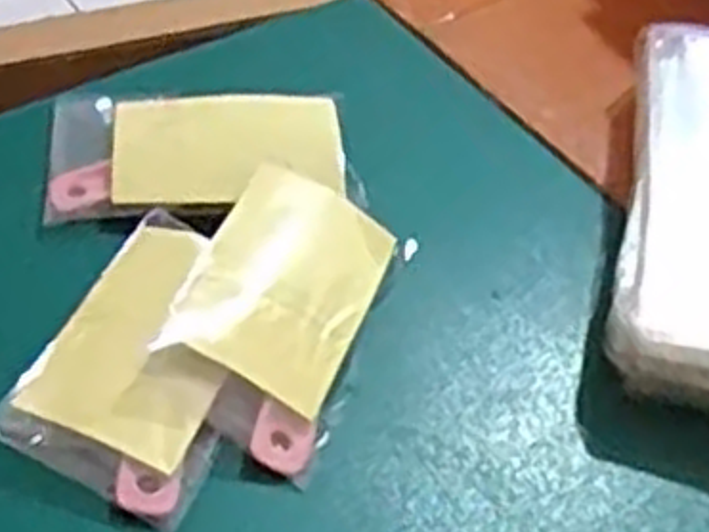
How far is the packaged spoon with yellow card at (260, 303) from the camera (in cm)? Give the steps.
Endpoints: (342, 193), (218, 431)
Real span ≈ 9.6 cm
Span in the image = √((342 - 218)² + (431 - 193)²) = 268 px
Focal length ≈ 1250 px
Depth = focal length × real span / span in the image = 1250 × 9.6 / 268 = 44.8 cm
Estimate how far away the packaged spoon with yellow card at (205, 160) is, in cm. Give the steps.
Endpoints: (47, 162), (345, 143)
Real span ≈ 12.2 cm
Span in the image = √((345 - 47)² + (162 - 143)²) = 299 px
Depth = focal length × real span / span in the image = 1250 × 12.2 / 299 = 51.0 cm
